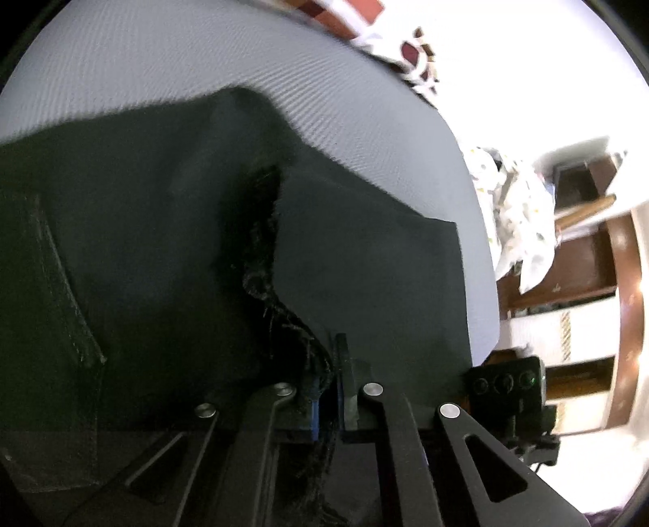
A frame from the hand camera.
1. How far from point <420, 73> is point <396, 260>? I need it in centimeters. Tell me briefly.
A straight line from point <396, 260> to point <420, 73> would be 44 cm long.
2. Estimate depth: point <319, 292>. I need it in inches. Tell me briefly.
Point <319, 292> appears at a camera distance of 5 in.
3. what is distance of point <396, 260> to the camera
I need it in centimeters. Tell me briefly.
Point <396, 260> lies at roughly 17 cm from the camera.
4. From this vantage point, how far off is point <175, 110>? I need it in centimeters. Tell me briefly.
Point <175, 110> is at a depth of 8 cm.
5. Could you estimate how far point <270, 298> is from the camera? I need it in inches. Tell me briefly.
Point <270, 298> has a depth from the camera of 4 in.
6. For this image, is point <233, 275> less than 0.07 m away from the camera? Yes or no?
no
